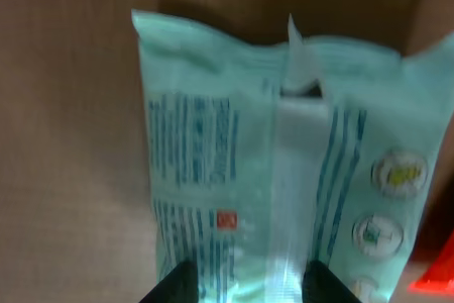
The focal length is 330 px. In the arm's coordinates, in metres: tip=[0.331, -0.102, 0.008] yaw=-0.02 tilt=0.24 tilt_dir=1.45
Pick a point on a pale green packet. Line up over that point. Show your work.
Pale green packet: at (250, 203)
Going straight down, the gripper lands at: (244, 279)
Offset right in the picture ≈ 0.001 m
Offset up in the picture ≈ 0.026 m
Picture right, in the arm's axes = (cos(yaw), sin(yaw)) = (cos(-0.02), sin(-0.02)) = (1.000, -0.020)
Picture up, in the arm's axes = (-sin(yaw), cos(yaw)) = (0.020, 1.000)
Move = offset right × picture right + offset up × picture up = 0.001 × (1.000, -0.020) + 0.026 × (0.020, 1.000) = (0.002, 0.026) m
Target = tip + move = (0.331, -0.102) + (0.002, 0.026) = (0.333, -0.076) m
Distance to move = √(0.002² + 0.026²) = 0.026 m
Lined up before moving (within 0.02 m)? 0.026 ≥ 0.02, so no
